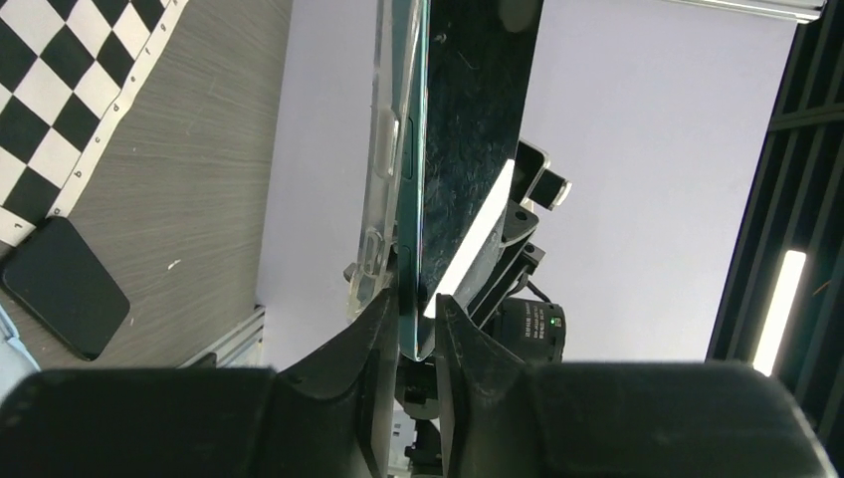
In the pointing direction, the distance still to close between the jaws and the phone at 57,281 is 5.1 inches.
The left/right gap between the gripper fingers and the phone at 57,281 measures 12.3 inches to the left.
